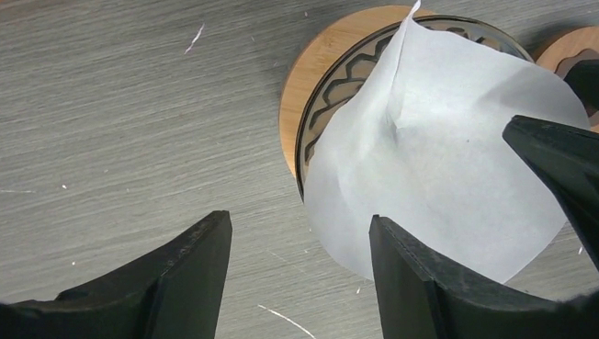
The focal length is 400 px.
### how far away is pixel [383, 87] from the camera in this shot
13.8 cm.

### Find the difference in distance from the camera, pixel [567, 288] versus pixel [86, 2].
Around 14.3 cm deeper.

### What's the depth to pixel [353, 325]?
40.5 cm.

### Out of pixel [450, 209] and pixel [354, 53], which one is the farther away?
Pixel [450, 209] is deeper.

### Estimate how far from the lens pixel [445, 104] is.
I'd say 15.5 cm.

